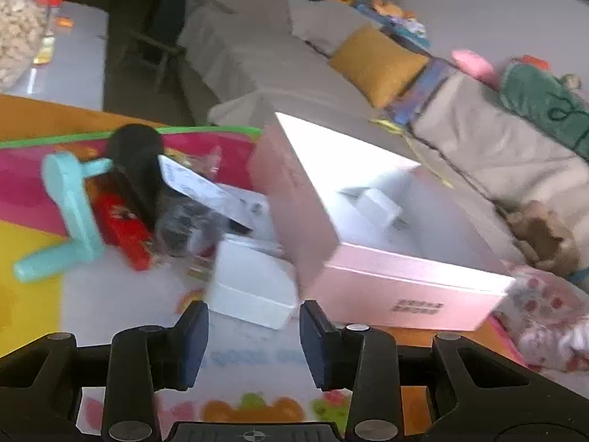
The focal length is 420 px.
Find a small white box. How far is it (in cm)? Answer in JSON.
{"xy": [252, 287], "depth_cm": 25.0}
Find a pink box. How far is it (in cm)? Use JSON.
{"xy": [419, 272], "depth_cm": 27.5}
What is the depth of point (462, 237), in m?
0.380
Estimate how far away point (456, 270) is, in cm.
28.4
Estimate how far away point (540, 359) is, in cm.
41.9
